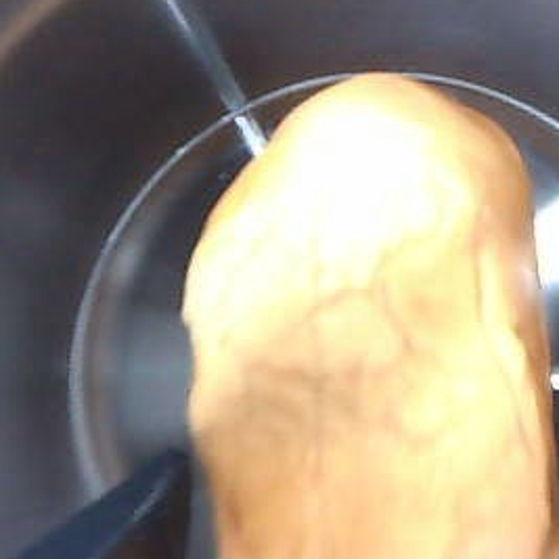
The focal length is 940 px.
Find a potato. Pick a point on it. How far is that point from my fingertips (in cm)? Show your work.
Where the fingertips would meet: at (392, 478), depth: about 12.3 cm
Potato: at (371, 413), depth: about 11.5 cm
Forward = object depth - fingertip depth = 11.5 - 12.3 = -0.8 cm
Right of the fingertips: about -0.3 cm
Down from the fingertips: about -1.0 cm
Distance = sqrt(forward^2 + right^2 + down^2) = sqrt((-0.8)^2 + (-0.3)^2 + (-1.0)^2) = 1.3 cm
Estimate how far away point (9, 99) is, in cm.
13.9
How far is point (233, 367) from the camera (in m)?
0.119
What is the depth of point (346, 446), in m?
0.116
